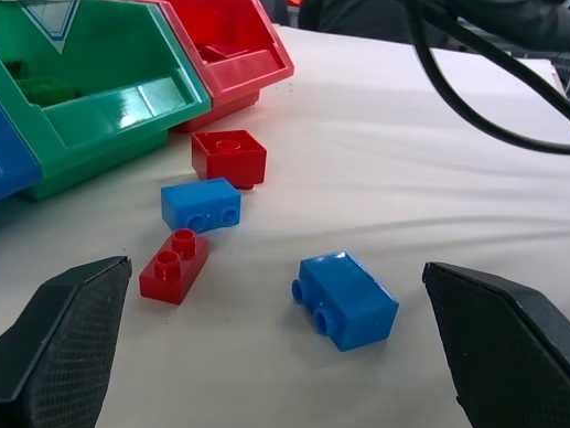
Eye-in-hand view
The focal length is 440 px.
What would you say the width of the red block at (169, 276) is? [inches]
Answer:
approximately 0.7in
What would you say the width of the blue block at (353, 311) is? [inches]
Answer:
approximately 1.1in
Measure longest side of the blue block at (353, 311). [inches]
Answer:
approximately 1.5in
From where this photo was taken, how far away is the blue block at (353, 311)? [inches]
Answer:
approximately 5.5in
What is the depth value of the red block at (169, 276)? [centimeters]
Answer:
approximately 15.9cm
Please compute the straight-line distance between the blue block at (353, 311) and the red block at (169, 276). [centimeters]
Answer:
approximately 6.6cm
